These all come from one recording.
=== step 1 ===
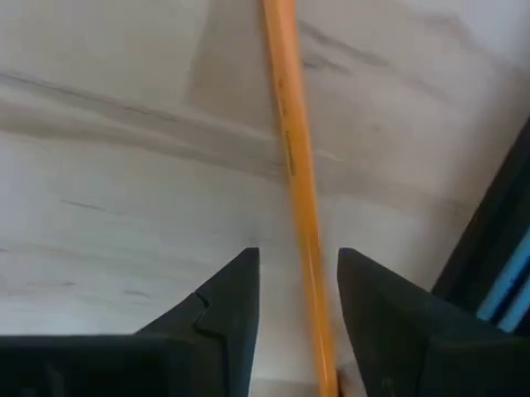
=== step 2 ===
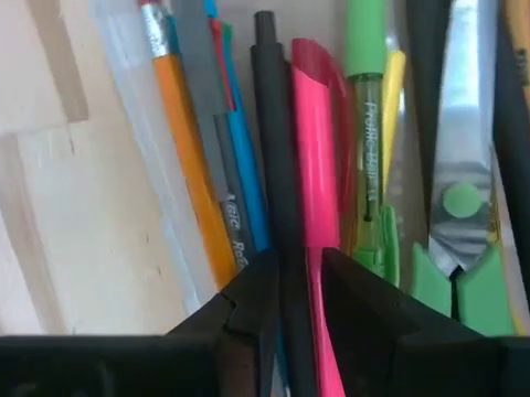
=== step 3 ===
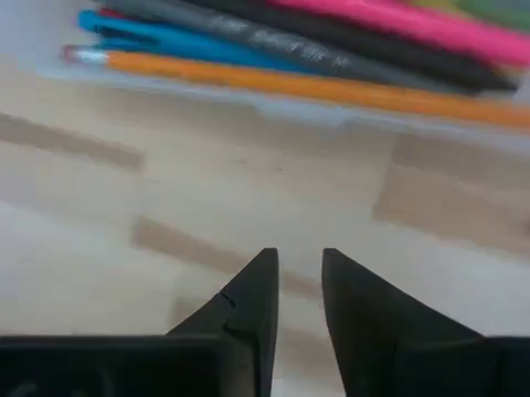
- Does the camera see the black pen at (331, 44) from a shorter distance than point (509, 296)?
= yes
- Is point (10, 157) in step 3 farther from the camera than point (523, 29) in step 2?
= yes
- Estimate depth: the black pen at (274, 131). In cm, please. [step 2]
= 10.6
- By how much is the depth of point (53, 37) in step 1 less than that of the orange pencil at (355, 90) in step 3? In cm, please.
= 2.2
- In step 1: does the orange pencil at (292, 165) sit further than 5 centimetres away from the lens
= yes
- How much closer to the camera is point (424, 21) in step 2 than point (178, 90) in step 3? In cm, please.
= 5.2
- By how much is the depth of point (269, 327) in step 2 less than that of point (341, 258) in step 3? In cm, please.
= 2.1
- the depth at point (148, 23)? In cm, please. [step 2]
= 10.7
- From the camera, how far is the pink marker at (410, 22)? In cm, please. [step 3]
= 10.8
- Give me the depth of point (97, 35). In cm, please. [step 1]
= 8.8
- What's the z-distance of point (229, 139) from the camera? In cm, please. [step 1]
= 10.5
